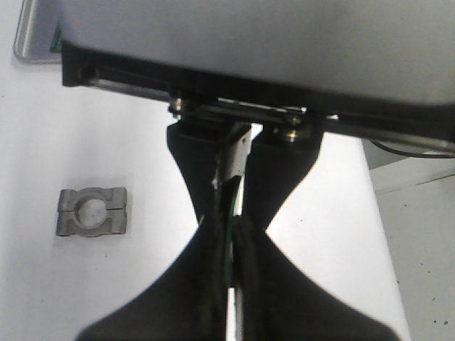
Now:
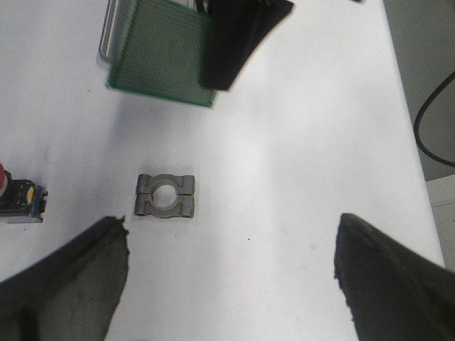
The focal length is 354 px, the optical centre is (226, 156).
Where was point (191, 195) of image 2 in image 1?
[122, 209]
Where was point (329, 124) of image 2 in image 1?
hidden
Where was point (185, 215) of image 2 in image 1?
[116, 232]
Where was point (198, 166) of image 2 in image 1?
[131, 176]
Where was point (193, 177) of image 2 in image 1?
[124, 188]
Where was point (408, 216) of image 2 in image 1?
[350, 217]
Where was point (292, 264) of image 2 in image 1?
hidden
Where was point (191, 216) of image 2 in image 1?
[123, 232]
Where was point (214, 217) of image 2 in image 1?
[148, 232]
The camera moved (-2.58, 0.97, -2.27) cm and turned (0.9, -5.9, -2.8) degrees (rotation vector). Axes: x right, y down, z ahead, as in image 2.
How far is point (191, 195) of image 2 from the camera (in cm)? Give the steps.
Same point in image 1: (122, 209)
Lens distortion: small
Corrected for the turn = (122, 209) rotated by (-0.9, 5.9, 2.8) degrees = (158, 209)
Parallax in x = 158 - 191 = -33 px
Pixels from centre = 158 - 226 = -68 px
Depth = (focal length × move right - pixels from centre × move ahead) / parallax = (354 × (-2.58) - (-68) × (-2.27)) / (-33) = (-913.32 - 154.36) / (-33) = -1067.68 / (-33) = 32.4 cm
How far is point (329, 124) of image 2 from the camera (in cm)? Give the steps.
Same point in image 1: hidden, so can't triangulate
Estimated depth ≈ 36.0 cm
